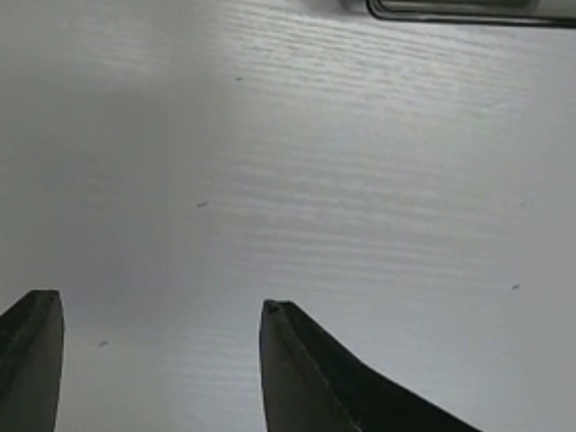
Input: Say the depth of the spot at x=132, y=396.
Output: 12.5 inches
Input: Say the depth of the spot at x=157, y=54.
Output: 11.3 inches
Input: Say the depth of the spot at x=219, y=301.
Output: 12.3 inches
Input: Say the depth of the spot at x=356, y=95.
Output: 11.8 inches
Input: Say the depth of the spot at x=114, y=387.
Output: 12.4 inches
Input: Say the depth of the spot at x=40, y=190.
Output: 11.5 inches
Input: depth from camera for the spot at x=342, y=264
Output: 12.4 inches
